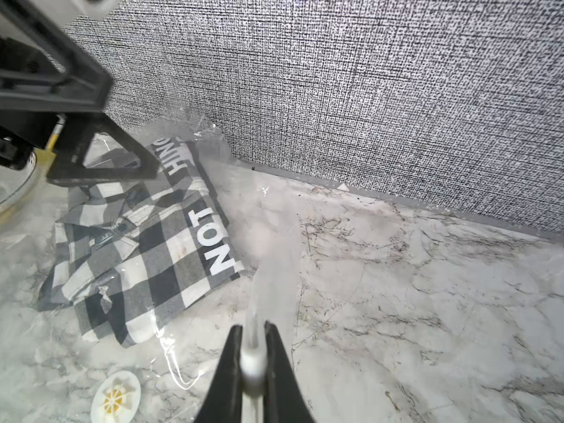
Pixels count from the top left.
Looking through the camera, pixel (468, 338) is about 33.5cm away.
The nearer to the camera, of pixel (321, 52) and pixel (86, 71), is pixel (86, 71).
The distance from the camera to pixel (505, 73) is 32.5cm.
